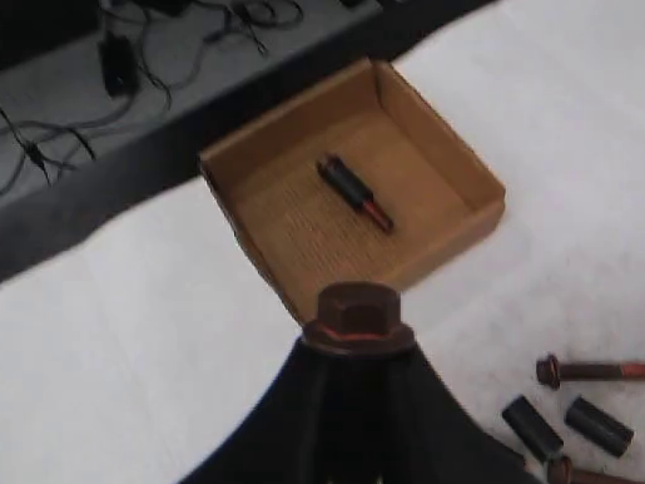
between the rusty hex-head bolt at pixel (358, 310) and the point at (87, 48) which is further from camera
The point at (87, 48), I'd say.
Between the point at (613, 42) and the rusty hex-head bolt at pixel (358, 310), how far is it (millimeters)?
approx 480 mm
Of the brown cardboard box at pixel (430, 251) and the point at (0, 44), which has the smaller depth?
The brown cardboard box at pixel (430, 251) is closest.
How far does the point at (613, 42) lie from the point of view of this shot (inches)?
About 19.4 in from the camera.
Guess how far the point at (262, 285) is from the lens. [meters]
Close to 0.431 m.
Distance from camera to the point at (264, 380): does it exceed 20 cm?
yes
